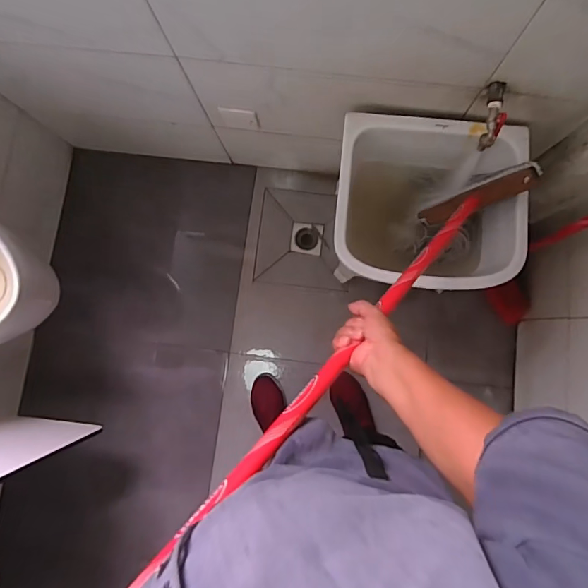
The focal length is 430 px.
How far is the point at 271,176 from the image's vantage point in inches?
51.54

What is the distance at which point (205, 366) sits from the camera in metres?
1.30

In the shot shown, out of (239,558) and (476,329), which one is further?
(476,329)

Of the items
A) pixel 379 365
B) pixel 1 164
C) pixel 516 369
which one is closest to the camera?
pixel 379 365

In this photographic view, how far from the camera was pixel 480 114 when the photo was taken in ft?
2.70

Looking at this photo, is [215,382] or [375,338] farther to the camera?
[215,382]

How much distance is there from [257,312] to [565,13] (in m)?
1.00

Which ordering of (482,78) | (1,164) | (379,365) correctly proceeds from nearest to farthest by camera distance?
(379,365) < (482,78) < (1,164)

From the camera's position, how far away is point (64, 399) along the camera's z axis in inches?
48.99

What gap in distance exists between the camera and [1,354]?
1.15 metres

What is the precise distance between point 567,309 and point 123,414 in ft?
3.92

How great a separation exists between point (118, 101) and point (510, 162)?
0.95 metres

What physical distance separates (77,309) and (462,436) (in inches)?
46.87

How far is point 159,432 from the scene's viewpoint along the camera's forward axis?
1.26 metres

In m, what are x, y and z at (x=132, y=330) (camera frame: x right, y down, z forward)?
(-0.475, 0.101, 1.321)

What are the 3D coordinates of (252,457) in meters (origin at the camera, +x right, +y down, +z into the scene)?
(-0.045, 0.182, 0.507)

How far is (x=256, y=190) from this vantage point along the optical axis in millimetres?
1314

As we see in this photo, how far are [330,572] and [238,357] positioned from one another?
106.5 cm

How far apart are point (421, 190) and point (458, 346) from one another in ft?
1.70

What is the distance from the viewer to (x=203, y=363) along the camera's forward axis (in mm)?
1303

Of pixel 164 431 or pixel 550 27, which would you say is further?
pixel 164 431

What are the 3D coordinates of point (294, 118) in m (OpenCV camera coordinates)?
(0.001, -0.412, 0.983)

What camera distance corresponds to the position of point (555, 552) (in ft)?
0.71
